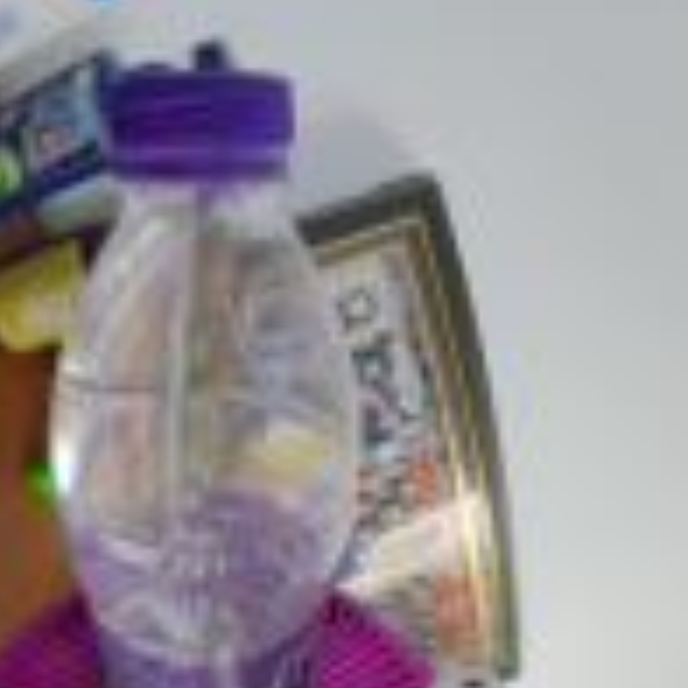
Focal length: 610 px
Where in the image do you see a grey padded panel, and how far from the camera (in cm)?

Not in frame

